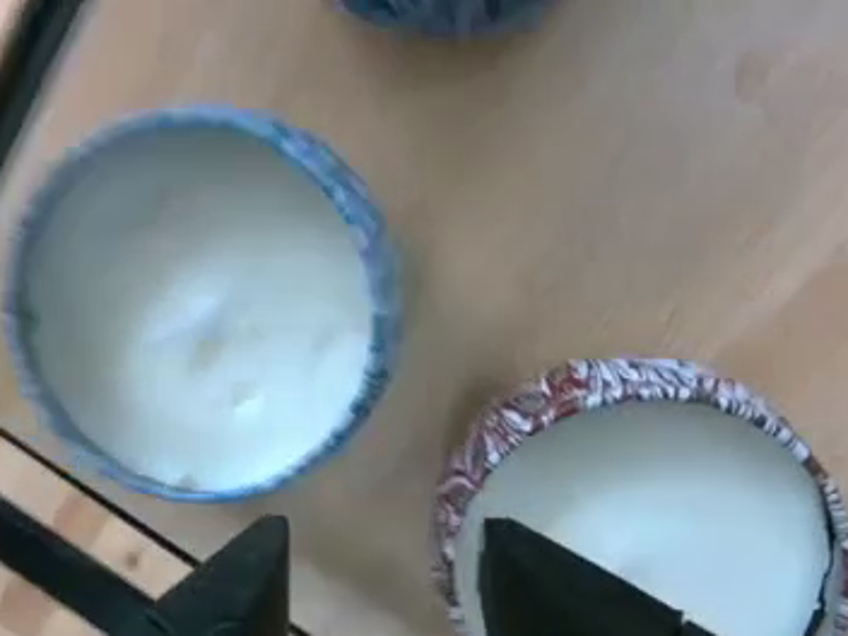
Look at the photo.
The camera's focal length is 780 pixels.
* **the small candle pot seen at 634,454 left/right of gripper:** right
* **TCP to the small candle pot seen at 634,454 along tool axis:** 1.1 cm
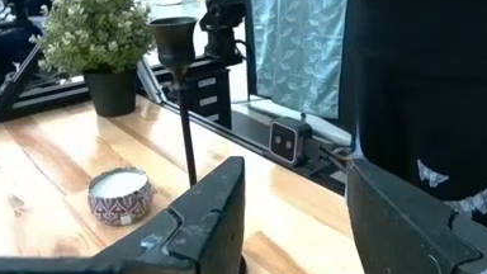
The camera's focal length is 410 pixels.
* **the black candle stick holder seen at 171,28 left/right of gripper:** left
* **TCP to the black candle stick holder seen at 171,28 along tool axis:** 16.1 cm
